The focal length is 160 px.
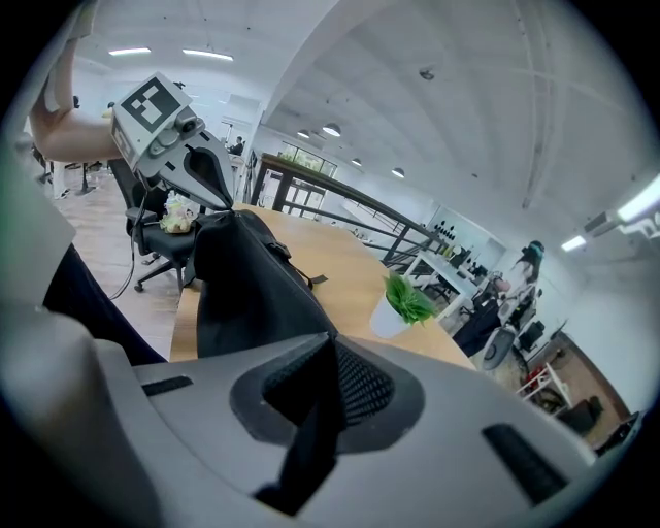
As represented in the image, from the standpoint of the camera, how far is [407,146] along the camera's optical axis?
4.312m

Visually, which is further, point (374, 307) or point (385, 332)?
point (374, 307)

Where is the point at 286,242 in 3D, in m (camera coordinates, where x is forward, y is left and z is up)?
(0.569, 0.169, 0.059)

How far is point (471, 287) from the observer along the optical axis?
1.686 meters

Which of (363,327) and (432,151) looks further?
(432,151)

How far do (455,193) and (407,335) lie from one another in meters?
6.532

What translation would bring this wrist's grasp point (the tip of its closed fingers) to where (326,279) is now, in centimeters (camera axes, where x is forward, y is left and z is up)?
(37.0, 0.8, -1.3)

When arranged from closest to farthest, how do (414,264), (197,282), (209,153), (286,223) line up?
(209,153) → (197,282) → (286,223) → (414,264)

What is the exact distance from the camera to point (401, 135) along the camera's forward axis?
12.730 ft

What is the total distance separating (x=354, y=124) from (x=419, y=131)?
2.005 meters

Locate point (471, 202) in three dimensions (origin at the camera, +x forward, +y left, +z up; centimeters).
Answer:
(438.3, -514.1, 205.3)

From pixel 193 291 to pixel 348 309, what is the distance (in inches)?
14.42

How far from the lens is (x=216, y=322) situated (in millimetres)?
205

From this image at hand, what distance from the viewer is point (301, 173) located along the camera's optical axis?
82.9cm

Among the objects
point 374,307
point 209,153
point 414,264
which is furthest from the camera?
point 414,264

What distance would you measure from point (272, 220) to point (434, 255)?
8.209 feet

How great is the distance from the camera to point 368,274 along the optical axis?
0.635m

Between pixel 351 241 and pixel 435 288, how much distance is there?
316.2cm

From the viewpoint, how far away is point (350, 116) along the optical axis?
12.123ft

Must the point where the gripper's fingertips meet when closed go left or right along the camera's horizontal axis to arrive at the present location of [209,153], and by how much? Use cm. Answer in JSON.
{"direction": "left", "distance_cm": 15.4}

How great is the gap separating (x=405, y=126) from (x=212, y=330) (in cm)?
551.8

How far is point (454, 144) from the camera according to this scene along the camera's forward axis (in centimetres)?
303.8

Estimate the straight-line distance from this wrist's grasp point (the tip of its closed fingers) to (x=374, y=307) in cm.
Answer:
39.8

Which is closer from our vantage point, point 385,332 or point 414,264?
point 385,332

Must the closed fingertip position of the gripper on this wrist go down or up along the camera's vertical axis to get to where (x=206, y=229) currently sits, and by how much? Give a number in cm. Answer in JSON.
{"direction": "up", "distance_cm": 9.8}

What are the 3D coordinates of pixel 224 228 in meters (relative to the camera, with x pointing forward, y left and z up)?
(0.215, 0.169, 0.048)

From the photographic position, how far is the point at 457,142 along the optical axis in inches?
113.83
